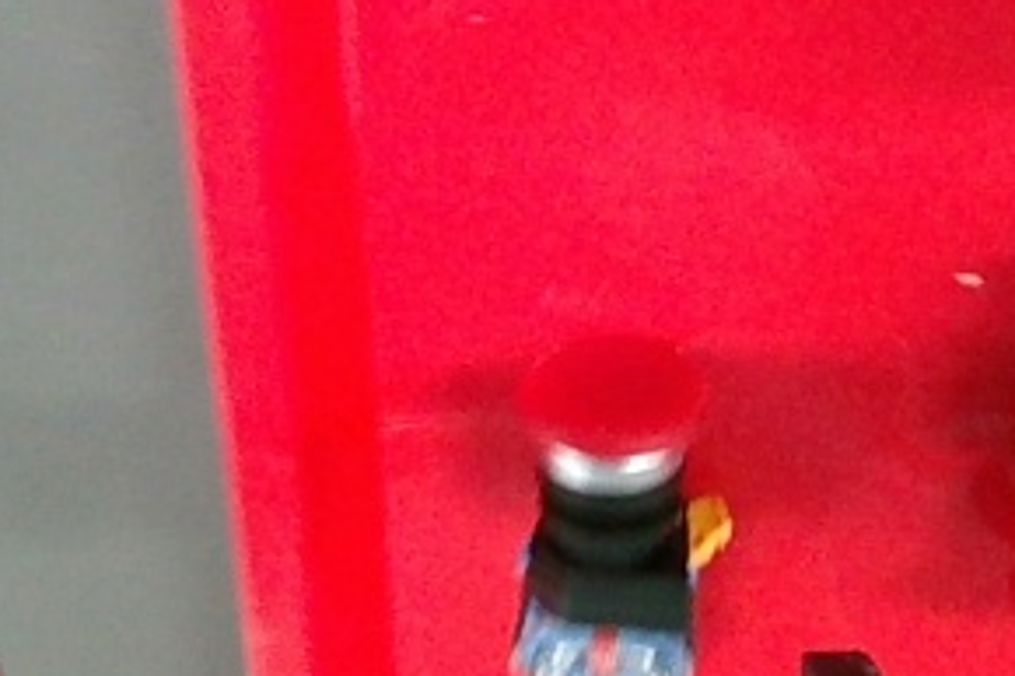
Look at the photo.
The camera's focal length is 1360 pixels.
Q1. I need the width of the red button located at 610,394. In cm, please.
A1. About 3.6 centimeters.

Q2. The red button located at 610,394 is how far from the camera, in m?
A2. About 0.271 meters.

